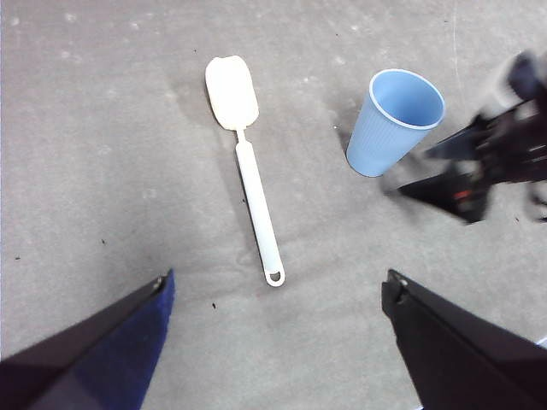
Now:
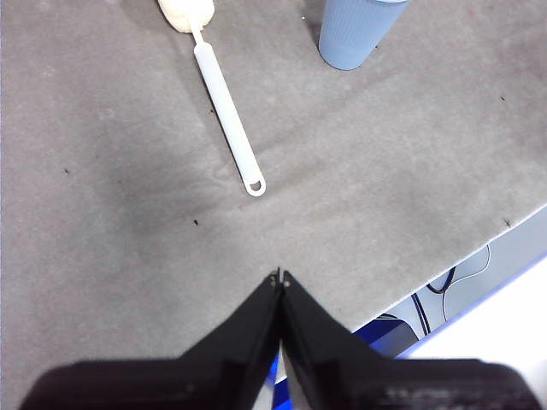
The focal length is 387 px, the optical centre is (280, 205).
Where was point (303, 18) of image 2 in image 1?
[335, 127]
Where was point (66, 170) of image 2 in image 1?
[103, 241]
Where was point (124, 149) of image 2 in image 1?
[159, 227]
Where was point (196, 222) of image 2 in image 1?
[214, 305]
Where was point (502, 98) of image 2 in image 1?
[516, 219]
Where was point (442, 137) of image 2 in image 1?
[457, 249]
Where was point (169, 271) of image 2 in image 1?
[181, 352]
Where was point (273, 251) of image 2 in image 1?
[284, 345]
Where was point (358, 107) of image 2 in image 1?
[379, 212]
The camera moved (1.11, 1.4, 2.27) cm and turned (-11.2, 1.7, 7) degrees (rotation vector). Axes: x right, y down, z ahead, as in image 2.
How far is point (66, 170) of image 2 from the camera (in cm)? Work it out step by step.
Same point in image 1: (103, 241)
Lens distortion: small
Without the rotation = (103, 241) rotated by (11.2, -1.7, -7) degrees = (91, 188)
Disparity in x = 91 - 66 = 25 px
Pixels from centre = 91 - 280 = -189 px
Depth = (focal length × move right - pixels from centre × move ahead) / disparity = (387 × 1.11 - (-189) × 2.27) / 25 = (429.57 - (-429.03)) / 25 = 858.6 / 25 = 34.3 cm
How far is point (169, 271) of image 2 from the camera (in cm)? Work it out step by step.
Same point in image 1: (181, 352)
Lens distortion: small
Without the rotation = (181, 352) rotated by (11.2, -1.7, -7) degrees = (188, 282)
Disparity in x = 188 - 169 = 19 px
Pixels from centre = 188 - 280 = -92 px
Depth = (focal length × move right - pixels from centre × move ahead) / disparity = (387 × 1.11 - (-92) × 2.27) / 19 = (429.57 - (-208.84)) / 19 = 638.41 / 19 = 33.6 cm
